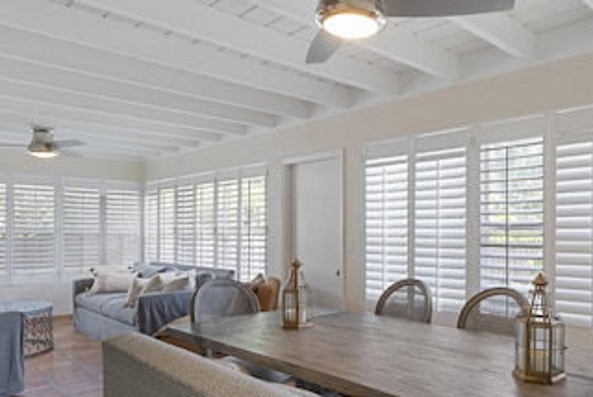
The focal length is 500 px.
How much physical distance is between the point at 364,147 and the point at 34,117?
3.27 metres

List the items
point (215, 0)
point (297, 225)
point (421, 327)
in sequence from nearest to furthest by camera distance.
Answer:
point (421, 327) < point (215, 0) < point (297, 225)

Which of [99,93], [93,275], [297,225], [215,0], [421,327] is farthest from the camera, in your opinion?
[93,275]

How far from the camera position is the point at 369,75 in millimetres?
3808

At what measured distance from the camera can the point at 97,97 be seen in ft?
15.2

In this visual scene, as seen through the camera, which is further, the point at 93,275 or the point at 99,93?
the point at 93,275

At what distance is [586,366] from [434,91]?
2.55 meters

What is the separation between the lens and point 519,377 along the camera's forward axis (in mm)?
1484

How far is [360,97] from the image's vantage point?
437 centimetres

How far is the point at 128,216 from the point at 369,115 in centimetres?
528

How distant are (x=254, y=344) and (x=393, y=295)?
105 cm

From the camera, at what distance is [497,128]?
126 inches

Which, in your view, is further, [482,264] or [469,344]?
[482,264]

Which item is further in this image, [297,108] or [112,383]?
[297,108]

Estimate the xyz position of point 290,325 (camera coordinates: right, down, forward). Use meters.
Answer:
(-0.01, 0.64, 2.52)

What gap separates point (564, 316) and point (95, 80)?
3.82 m

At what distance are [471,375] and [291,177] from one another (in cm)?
391

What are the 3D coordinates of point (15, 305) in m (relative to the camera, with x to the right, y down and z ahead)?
(-2.64, 1.07, 5.56)

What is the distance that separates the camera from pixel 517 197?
3.03 metres

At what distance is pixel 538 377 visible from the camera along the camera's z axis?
1436 mm

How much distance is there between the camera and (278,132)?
18.0ft

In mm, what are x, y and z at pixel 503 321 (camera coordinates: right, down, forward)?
(1031, 617, 2291)

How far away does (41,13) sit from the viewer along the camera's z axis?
3089mm
